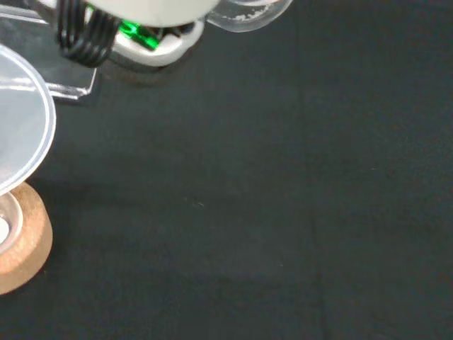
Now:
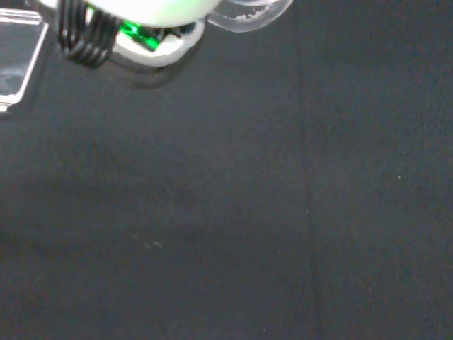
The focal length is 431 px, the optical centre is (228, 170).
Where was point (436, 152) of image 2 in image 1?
[402, 149]
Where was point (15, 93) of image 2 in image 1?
[82, 87]
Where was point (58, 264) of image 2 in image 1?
[129, 214]
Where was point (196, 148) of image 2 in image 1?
[225, 136]
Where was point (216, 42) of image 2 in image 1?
[236, 57]
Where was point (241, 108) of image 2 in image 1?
[257, 109]
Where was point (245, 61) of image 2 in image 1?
[260, 73]
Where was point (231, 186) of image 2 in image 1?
[253, 165]
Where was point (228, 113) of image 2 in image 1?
[248, 112]
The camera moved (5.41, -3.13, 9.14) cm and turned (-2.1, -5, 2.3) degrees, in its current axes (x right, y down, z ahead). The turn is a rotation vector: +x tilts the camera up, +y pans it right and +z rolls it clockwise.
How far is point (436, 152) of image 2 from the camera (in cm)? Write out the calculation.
In image 1: (402, 149)
Lens distortion: small
Corrected for the turn = (402, 149) rotated by (2.1, 5, -2.3) degrees = (447, 124)
Disparity in y = 124 - 152 = -28 px
Pixels from centre = 124 - 170 = -46 px
Depth = (focal length * move down - pixels from centre * move ahead) / disparity = (431 * (-3.13) - (-46) * 9.14) / (-28) = (-1349.03 - (-420.44)) / (-28) = -928.59 / (-28) = 33.2 cm
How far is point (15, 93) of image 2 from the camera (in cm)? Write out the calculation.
In image 1: (82, 87)
Lens distortion: small
Corrected for the turn = (82, 87) rotated by (2.1, 5, -2.3) degrees = (118, 78)
Disparity in x = 118 - 15 = 103 px
Pixels from centre = 118 - 228 = -110 px
Depth = (focal length * move right - pixels from centre * move ahead) / disparity = (431 * 5.41 - (-110) * 9.14) / 103 = (2331.71 - (-1005.4)) / 103 = 3337.11 / 103 = 32.4 cm
